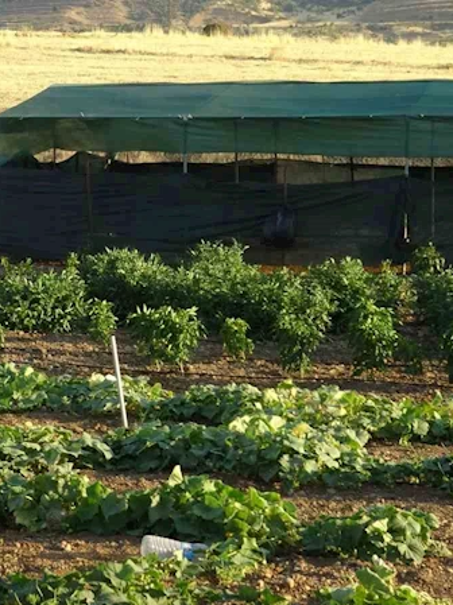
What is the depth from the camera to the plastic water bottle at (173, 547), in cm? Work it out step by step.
Edge pixels: (140, 543), (206, 549)
Real span parallel to the image plane: about 31.4 cm
Span in pixels = sqrt((206 - 140)^2 + (549 - 543)^2) = 66 px
Focal length: about 1540 px
Depth = focal length * real span / span in pixels = 1540 * 31.4 / 66 = 732.7 cm
